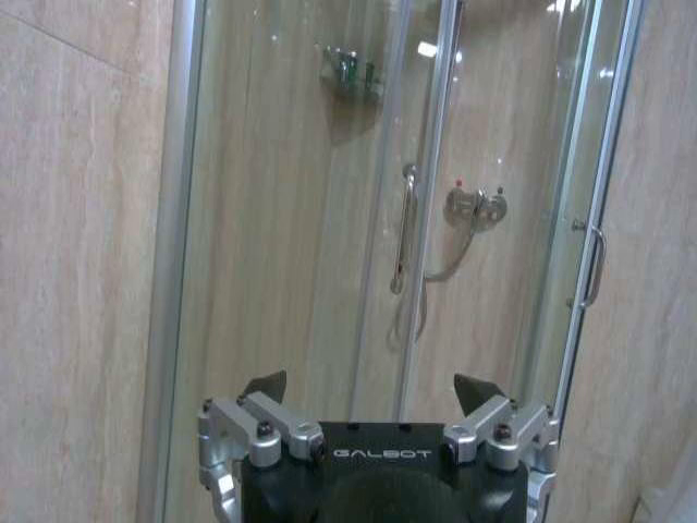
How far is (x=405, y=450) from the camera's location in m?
0.141

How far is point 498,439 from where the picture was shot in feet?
0.445

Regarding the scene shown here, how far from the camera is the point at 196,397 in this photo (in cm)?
65.2
